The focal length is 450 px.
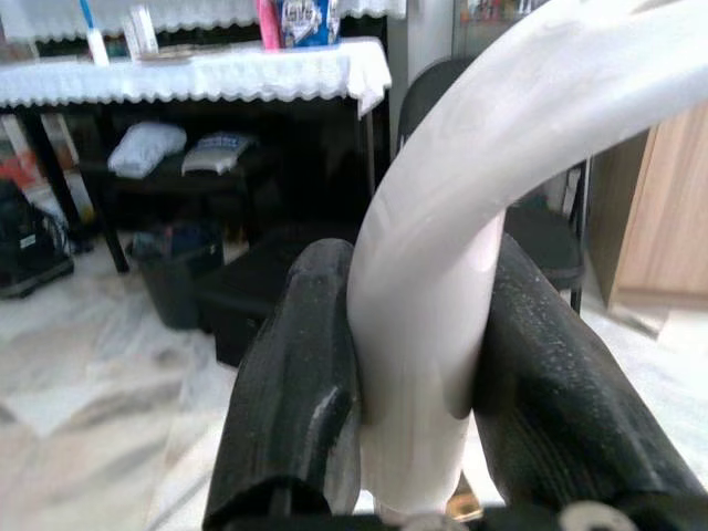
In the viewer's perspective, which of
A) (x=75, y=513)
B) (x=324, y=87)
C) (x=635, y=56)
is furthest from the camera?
(x=324, y=87)

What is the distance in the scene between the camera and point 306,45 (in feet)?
3.756

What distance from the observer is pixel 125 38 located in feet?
4.466

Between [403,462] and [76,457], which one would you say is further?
[76,457]

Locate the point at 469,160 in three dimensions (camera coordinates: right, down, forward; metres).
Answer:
(0.022, -0.019, 0.086)

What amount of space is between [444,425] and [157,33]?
1.695 metres

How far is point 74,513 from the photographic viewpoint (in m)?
0.839

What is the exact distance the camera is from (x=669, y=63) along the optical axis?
0.225 feet

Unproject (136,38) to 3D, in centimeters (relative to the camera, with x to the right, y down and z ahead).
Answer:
(-65.4, -65.7, 132.8)

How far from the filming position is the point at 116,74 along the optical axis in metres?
1.269

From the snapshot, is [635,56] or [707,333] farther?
[707,333]

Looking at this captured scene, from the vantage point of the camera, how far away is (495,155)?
3.31 inches

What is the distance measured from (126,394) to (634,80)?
123.7cm

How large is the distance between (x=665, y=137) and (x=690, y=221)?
234 mm

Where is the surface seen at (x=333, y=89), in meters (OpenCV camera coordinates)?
(-0.053, -0.416, 1.097)

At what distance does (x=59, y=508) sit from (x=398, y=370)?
1.072m

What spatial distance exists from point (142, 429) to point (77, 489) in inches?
6.02

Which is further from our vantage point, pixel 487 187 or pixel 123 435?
pixel 123 435

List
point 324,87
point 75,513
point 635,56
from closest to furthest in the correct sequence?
point 635,56 → point 75,513 → point 324,87

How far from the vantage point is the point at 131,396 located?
3.540ft

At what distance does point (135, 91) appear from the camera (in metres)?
1.269

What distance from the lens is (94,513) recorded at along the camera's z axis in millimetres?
835

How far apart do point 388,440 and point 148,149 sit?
1.430m
